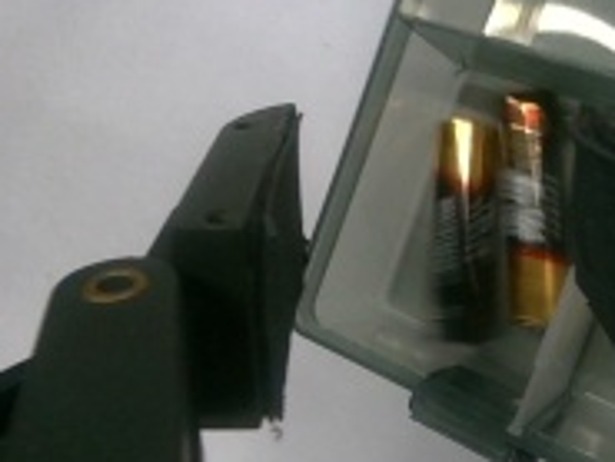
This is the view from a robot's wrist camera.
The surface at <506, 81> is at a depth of 15.9 cm.
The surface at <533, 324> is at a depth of 14.7 cm.
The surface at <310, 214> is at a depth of 19.0 cm.
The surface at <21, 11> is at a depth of 25.2 cm.
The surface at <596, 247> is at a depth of 9.3 cm.
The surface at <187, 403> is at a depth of 6.3 cm.
